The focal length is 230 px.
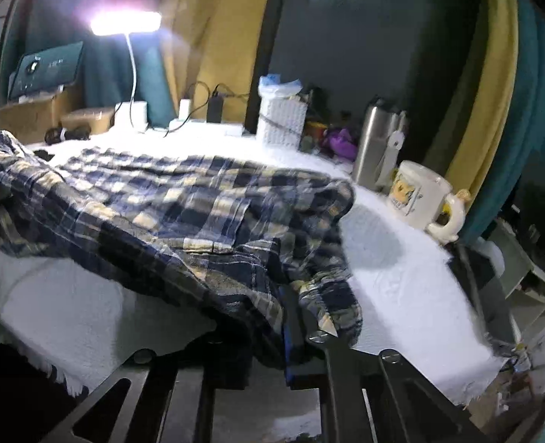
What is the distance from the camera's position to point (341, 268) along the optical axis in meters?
0.197

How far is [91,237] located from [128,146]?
0.393 m

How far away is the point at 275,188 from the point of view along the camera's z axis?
248mm

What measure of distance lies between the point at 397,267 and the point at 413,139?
21.58 inches

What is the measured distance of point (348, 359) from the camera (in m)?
0.062

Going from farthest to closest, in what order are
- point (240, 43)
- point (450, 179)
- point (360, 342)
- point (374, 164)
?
point (450, 179) > point (240, 43) > point (374, 164) > point (360, 342)

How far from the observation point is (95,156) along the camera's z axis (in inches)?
12.33

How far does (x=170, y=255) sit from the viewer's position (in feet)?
0.293

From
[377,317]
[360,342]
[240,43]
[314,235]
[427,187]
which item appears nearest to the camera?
[360,342]

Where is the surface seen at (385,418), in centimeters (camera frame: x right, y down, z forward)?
(3.2, 5.3, 4.2)

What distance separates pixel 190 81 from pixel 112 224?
54.9cm

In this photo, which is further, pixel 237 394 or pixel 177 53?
pixel 177 53

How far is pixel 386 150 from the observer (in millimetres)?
331

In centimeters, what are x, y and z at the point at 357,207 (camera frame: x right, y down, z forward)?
(12.1, -2.0, 32.1)

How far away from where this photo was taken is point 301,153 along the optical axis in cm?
49.0

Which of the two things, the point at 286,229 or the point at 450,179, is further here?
the point at 450,179

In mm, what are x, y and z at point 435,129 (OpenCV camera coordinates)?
(488, -280, 538)

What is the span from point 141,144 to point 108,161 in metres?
0.125

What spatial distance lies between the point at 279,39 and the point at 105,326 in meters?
0.616

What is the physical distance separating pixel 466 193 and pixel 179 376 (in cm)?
36.6

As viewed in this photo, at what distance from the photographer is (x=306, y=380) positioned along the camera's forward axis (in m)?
0.060

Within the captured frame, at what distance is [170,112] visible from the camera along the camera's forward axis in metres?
0.508
